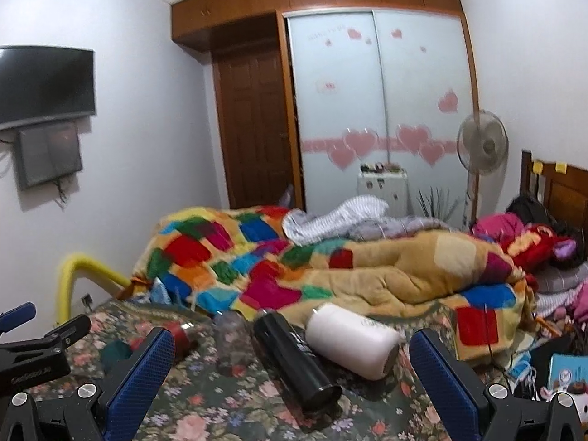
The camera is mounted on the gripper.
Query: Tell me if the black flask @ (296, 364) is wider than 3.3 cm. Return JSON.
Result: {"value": true}
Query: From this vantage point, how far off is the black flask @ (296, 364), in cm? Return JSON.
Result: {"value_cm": 36.7}
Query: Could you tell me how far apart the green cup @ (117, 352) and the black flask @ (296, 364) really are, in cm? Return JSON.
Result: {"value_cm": 31.3}
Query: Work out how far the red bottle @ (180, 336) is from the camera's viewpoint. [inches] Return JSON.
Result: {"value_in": 18.5}
